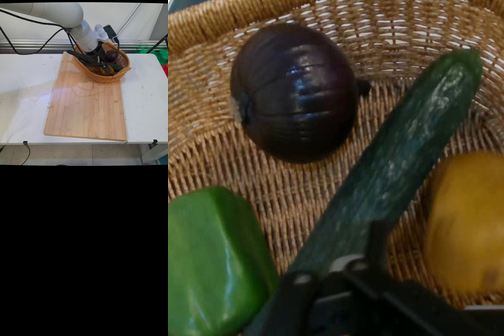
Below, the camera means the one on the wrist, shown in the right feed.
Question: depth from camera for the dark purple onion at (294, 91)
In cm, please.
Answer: 24.0 centimetres

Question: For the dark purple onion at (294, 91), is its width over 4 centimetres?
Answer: Yes

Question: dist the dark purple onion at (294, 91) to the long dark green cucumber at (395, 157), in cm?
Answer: 6.5 centimetres

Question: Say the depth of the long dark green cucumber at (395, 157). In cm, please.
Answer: 25.2 centimetres

